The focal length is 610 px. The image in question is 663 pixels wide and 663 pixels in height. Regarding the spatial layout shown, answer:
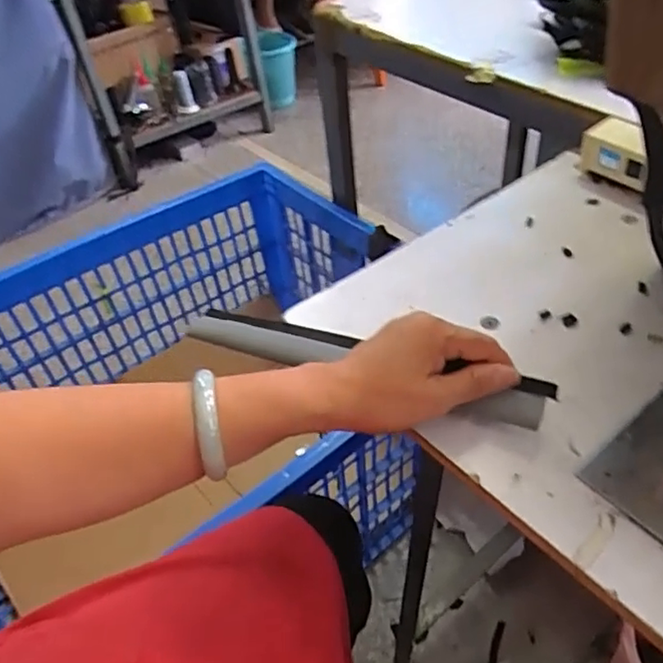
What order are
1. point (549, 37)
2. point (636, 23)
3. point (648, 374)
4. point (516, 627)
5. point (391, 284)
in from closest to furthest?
1. point (636, 23)
2. point (648, 374)
3. point (391, 284)
4. point (549, 37)
5. point (516, 627)

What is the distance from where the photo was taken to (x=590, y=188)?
613mm

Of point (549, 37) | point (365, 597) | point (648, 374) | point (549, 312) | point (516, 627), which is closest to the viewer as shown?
point (648, 374)

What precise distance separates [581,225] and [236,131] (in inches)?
72.85

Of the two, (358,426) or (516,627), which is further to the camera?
(516,627)

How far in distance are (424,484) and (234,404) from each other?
1.550 ft

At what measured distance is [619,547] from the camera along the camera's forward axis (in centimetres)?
33.4

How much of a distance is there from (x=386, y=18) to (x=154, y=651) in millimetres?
1022

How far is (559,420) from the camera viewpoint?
1.308ft

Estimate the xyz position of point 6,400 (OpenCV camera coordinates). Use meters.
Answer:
(-0.183, 0.040, 0.375)

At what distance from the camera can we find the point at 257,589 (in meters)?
0.51

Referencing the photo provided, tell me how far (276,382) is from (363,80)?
2.28 meters

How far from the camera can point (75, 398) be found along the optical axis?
383mm

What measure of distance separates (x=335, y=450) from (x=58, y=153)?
57.65 inches

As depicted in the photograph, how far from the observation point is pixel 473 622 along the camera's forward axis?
0.97 meters

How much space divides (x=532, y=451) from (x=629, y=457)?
62 mm

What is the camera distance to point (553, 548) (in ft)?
1.12

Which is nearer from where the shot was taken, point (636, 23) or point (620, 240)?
point (636, 23)

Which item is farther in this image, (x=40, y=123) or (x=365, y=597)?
(x=40, y=123)

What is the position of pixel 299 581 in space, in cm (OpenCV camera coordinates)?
(-2.4, 21.1, 51.8)

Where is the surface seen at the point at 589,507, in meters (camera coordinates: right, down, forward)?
(0.157, 0.107, 0.354)

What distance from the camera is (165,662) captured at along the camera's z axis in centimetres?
44.6

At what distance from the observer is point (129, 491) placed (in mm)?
377
